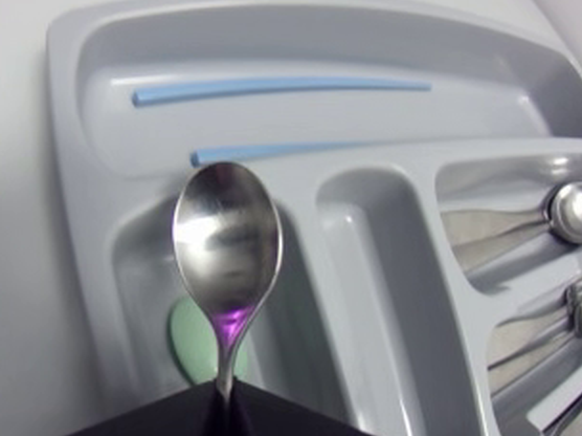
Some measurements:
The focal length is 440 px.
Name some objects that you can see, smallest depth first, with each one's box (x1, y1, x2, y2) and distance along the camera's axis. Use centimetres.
light green plastic object: [168, 296, 255, 384], 14.6 cm
blue chopstick: [190, 142, 366, 166], 17.0 cm
blue chopstick: [132, 76, 433, 107], 17.1 cm

